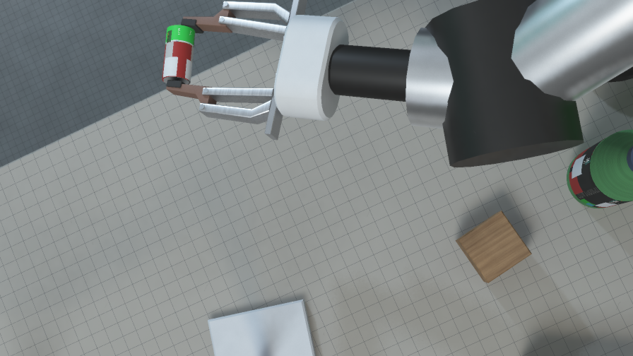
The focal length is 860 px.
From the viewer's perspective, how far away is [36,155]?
3.176ft

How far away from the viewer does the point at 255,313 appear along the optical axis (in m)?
0.912

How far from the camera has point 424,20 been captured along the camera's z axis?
93.8 centimetres

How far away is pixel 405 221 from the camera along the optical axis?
92.0 centimetres

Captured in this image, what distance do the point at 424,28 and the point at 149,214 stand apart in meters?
0.402

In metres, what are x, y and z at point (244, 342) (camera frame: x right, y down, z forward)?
(-0.077, 0.174, 0.910)

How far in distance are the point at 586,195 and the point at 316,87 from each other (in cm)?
31.2

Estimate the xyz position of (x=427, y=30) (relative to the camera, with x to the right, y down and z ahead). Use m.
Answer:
(0.090, -0.119, 0.697)

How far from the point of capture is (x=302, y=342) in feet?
2.966

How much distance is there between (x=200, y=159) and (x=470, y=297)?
1.070 feet

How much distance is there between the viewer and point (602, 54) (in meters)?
0.613

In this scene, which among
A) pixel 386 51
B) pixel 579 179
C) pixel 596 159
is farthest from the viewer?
pixel 579 179

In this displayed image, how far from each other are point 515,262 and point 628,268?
0.132 m

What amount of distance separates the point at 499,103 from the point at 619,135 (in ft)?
0.593

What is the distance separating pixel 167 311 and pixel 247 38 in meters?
1.051

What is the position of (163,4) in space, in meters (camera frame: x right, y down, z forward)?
(-0.340, -0.385, 1.913)

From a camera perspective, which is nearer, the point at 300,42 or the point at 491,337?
the point at 300,42

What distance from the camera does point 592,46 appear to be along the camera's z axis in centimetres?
61.2

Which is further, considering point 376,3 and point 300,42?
point 376,3

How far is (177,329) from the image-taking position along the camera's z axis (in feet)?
3.064

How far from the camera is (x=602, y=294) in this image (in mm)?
892

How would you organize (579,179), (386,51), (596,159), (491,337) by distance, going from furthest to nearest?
(491,337), (579,179), (596,159), (386,51)
